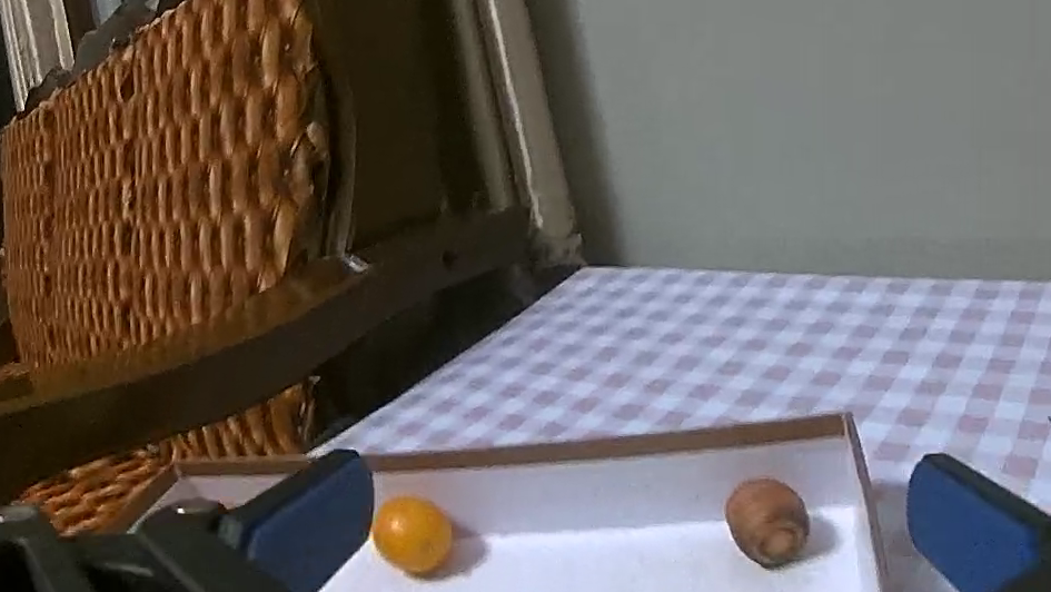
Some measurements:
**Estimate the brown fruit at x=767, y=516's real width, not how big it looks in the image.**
Probably around 1.1 inches.

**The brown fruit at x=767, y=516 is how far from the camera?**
The camera is 11.2 inches from the brown fruit at x=767, y=516.

